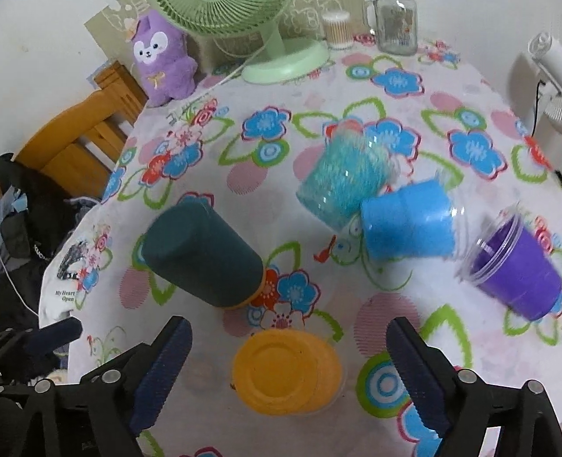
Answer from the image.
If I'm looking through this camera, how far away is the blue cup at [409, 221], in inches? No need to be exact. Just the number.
7

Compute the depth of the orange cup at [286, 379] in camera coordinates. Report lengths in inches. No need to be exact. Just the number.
5

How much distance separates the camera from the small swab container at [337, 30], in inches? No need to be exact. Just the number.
16

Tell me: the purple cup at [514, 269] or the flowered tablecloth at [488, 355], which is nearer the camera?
purple cup

